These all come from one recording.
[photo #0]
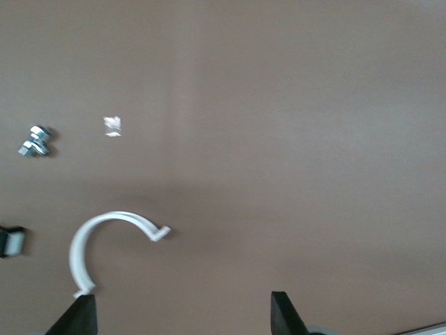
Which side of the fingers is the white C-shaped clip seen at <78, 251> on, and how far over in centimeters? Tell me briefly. Maybe 20.1 cm left.
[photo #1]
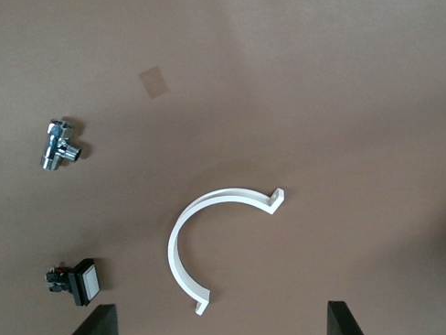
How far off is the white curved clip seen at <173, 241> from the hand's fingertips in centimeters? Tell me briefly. roughly 27.3 cm
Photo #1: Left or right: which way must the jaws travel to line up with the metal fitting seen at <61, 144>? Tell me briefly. Left for the metal fitting seen at <61, 144>.
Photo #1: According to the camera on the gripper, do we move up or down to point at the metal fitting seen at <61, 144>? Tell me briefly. Looks like up.
